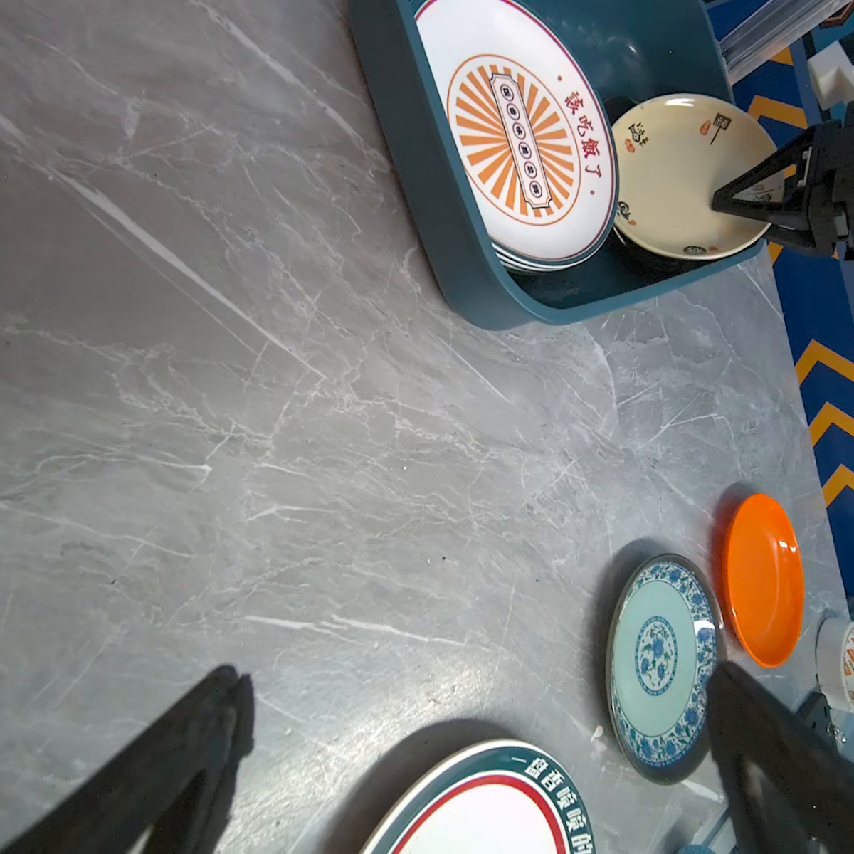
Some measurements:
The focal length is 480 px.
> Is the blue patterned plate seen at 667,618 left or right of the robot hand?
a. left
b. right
b
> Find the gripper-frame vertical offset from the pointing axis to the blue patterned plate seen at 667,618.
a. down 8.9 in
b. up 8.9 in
a
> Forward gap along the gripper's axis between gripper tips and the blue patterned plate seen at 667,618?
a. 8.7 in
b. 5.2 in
a
